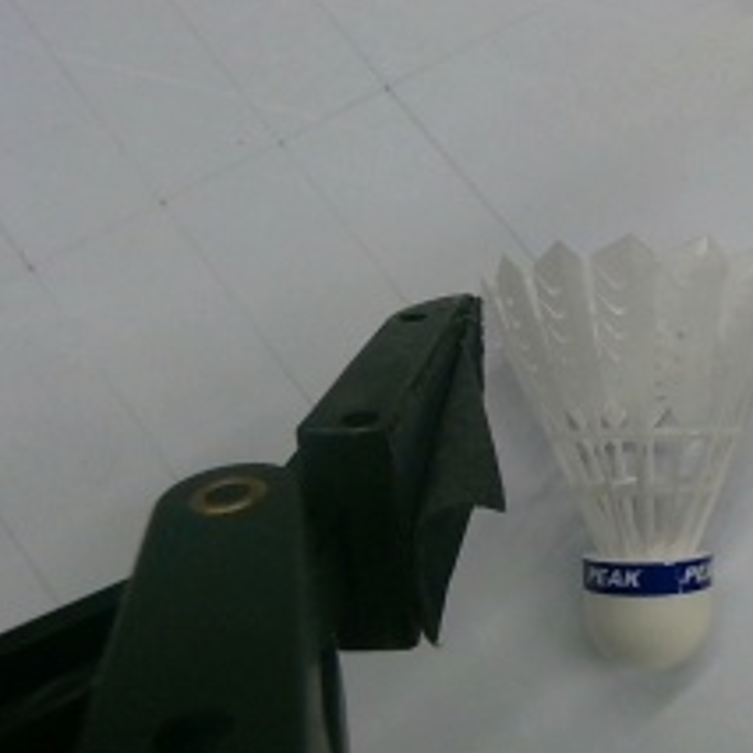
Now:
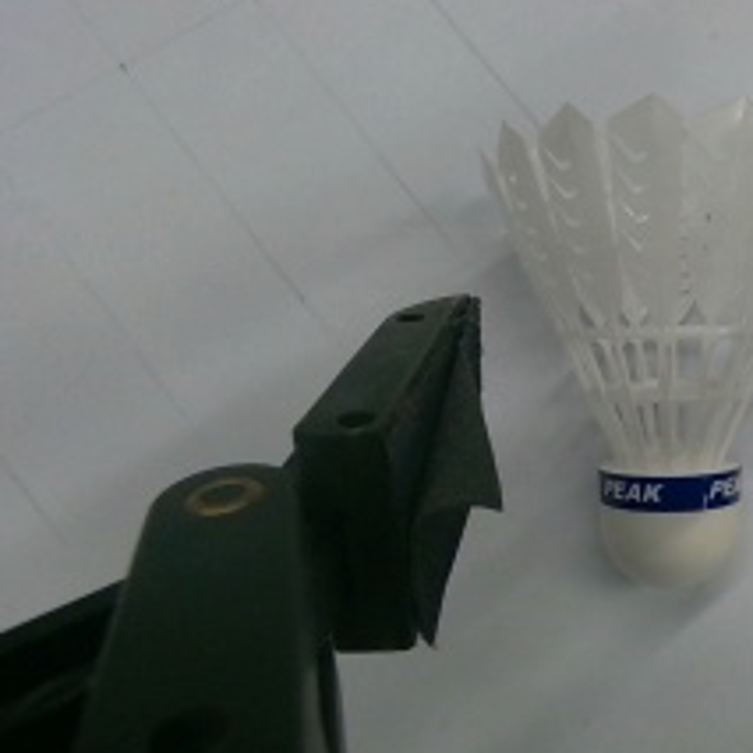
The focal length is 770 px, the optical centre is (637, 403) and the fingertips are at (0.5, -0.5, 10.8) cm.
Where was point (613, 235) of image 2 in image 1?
[596, 349]
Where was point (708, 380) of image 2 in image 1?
[681, 476]
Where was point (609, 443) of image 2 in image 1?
[592, 534]
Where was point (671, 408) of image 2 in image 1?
[648, 501]
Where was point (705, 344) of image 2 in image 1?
[678, 445]
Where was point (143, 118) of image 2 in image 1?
[177, 246]
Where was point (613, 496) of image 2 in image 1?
[596, 582]
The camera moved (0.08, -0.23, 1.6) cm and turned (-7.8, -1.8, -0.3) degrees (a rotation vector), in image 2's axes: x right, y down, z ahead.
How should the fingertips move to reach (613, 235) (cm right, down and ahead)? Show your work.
Match in image 1: (596, 349)
Lens distortion: small
With the camera's turn undone = (596, 349) rotated by (7.8, 1.8, 0.3) degrees = (620, 242)
Parallax in x = 620 - 613 = 7 px, too small to triangulate
Depth by eye ≈ 11.3 cm
Right of the camera = (x - centre x) · depth / focal length = (613 - 637) · 11.3 / 770 = -0.4 cm
Down from the camera = (y - centre y) · depth / focal length = (235 - 403) · 11.3 / 770 = -2.5 cm
From the fingertips = (right, down, depth) - fingertips = (-0.4, -2.5, 11.3) - (0.5, -0.5, 10.8) = (-0.9, -2.0, 0.5) cm
Would the fingertips close on that exact spot? maybe
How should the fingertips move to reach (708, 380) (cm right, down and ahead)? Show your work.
Match in image 1: (681, 476)
Lens distortion: small
With the camera's turn undone = (681, 476) rotated by (7.8, 1.8, 0.3) degrees = (705, 371)
Parallax in y = 371 - 380 = -9 px, too small to triangulate
Depth by eye ≈ 12.4 cm
Right of the camera = (x - centre x) · depth / focal length = (708 - 637) · 12.4 / 770 = 1.1 cm
Down from the camera = (y - centre y) · depth / focal length = (380 - 403) · 12.4 / 770 = -0.4 cm
From the fingertips = (right, down, depth) - fingertips = (1.1, -0.4, 12.4) - (0.5, -0.5, 10.8) = (0.6, 0.1, 1.6) cm
Would the fingertips close on that exact spot? no
